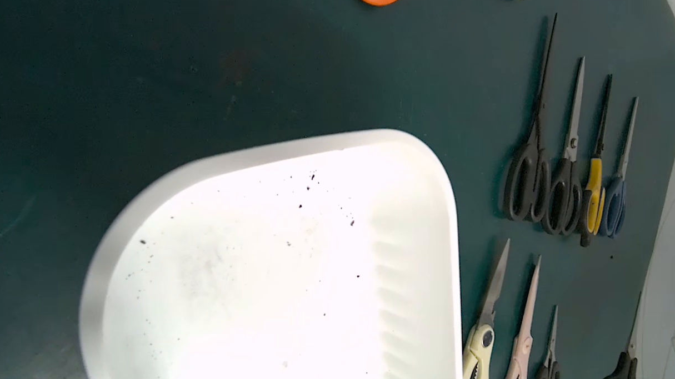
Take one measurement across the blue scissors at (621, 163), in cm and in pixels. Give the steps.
Actual size ~ 16.1 cm
Opposite edges: (609, 237), (633, 100)
Size in the image = sqrt((633 - 609)**2 + (237 - 100)**2) = 139 px
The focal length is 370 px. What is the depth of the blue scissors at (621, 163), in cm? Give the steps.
Depth = focal length * actual size / size in the image = 370 * 16.1 / 139 = 42.9 cm
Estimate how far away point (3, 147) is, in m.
0.13
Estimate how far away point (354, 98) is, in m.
0.22
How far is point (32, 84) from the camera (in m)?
0.14
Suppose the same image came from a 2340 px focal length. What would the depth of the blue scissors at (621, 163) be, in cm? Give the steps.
Depth = focal length * actual size / size in the image = 2340 * 16.1 / 139 = 271.0 cm
